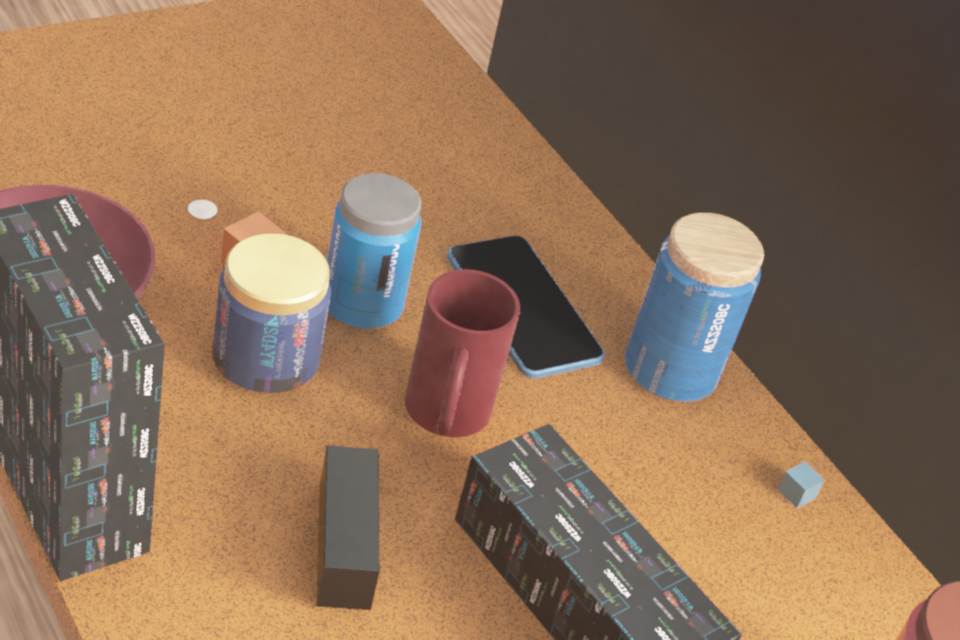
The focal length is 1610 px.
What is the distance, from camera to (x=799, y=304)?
4.851ft

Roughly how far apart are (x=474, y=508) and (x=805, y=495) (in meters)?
0.26

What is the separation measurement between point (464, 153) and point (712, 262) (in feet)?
1.15

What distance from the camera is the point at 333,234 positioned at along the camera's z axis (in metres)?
1.23

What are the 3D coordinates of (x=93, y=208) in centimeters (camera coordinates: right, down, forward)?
(-30.1, -8.7, 125.5)

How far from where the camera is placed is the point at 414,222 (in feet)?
3.98

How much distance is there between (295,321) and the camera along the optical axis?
115.0 cm

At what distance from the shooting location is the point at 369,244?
1.20 meters

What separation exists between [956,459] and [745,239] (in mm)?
301

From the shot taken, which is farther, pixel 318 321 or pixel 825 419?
pixel 825 419

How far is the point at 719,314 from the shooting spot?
47.44 inches

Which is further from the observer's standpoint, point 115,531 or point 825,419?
point 825,419

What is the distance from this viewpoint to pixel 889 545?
1.20m

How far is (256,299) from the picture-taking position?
1.14 m

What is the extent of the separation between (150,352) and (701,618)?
0.39 metres

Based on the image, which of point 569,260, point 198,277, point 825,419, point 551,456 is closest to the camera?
point 551,456

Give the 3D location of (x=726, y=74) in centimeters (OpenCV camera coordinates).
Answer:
(22.8, -22.8, 149.1)
